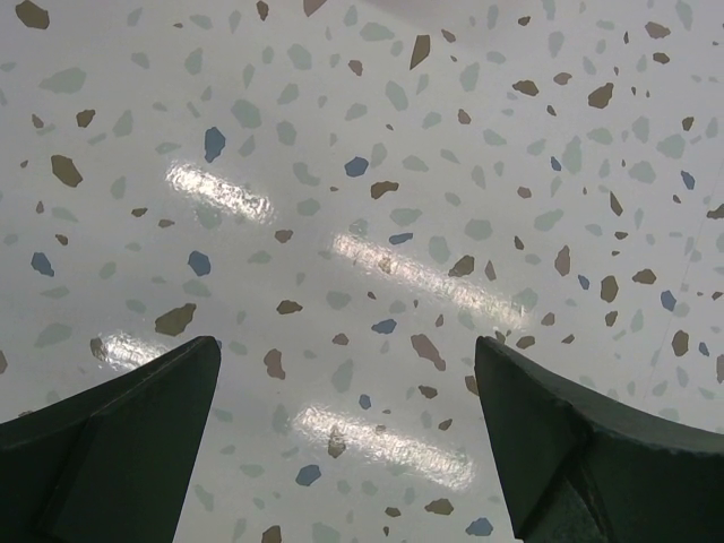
Judging from the image, how far is the spot at pixel (192,447) from the spot at pixel (302,499)?
A: 0.603 m
B: 1.133 m
C: 0.321 m
D: 0.171 m

D

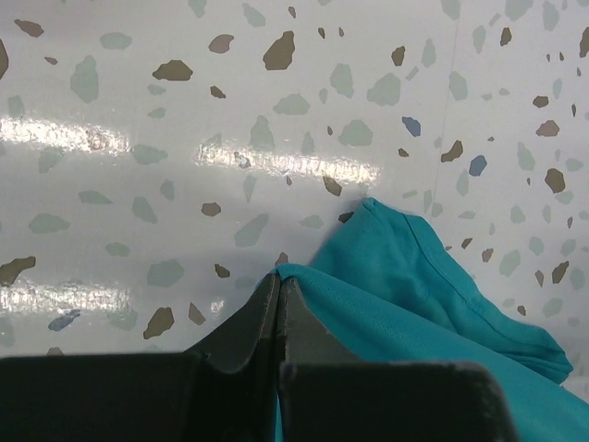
Judging from the image, how far is the spot at pixel (415,240) from the spot at pixel (557,121)?
A: 0.143 m
B: 0.594 m
C: 0.070 m
D: 0.291 m

A

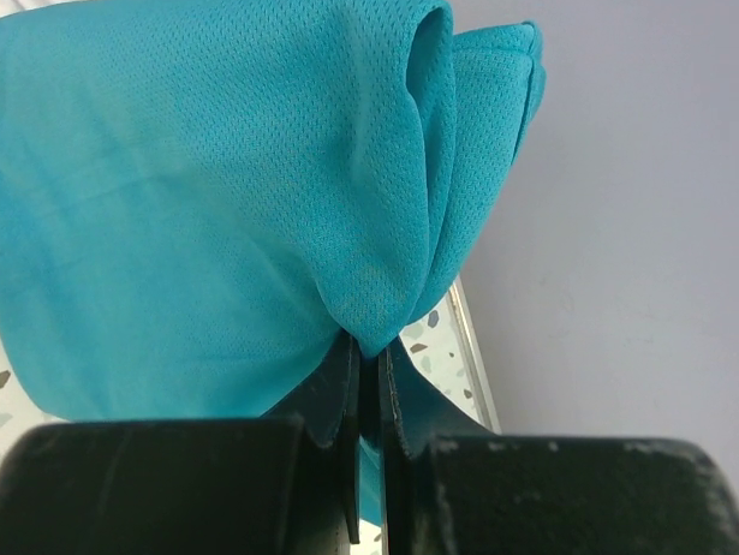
Judging from the image, how far is the spot at pixel (212,51) from the spot at pixel (238,394)?
A: 0.097 m
B: 0.063 m
C: 0.041 m

A

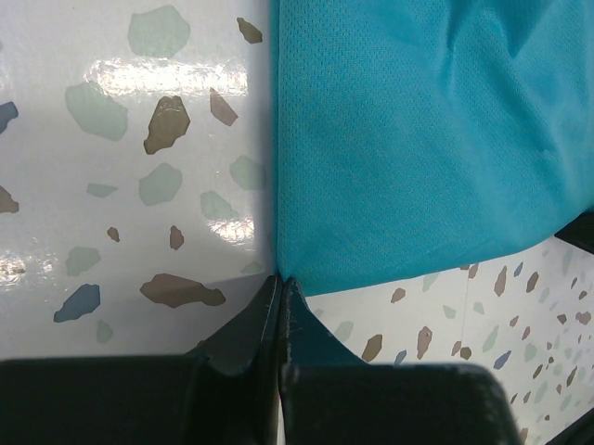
Judging from the image, how far is the spot at pixel (162,199) from the spot at pixel (290,19)?
A: 0.148 m
B: 0.077 m

B

